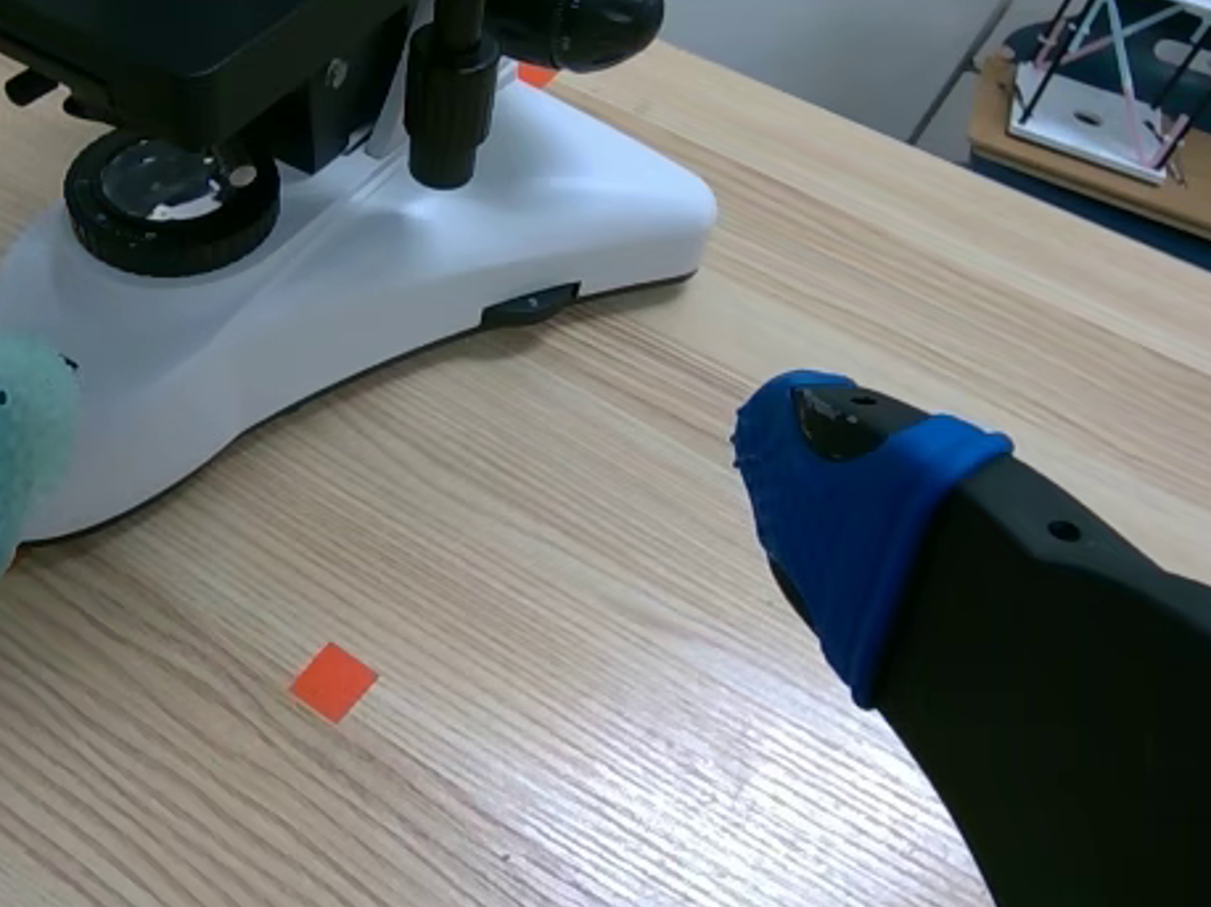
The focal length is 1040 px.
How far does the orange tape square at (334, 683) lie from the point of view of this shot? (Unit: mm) 312 millimetres
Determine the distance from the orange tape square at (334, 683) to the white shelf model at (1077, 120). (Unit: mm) 1127 millimetres
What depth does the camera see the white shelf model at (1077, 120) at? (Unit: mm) 1116 millimetres
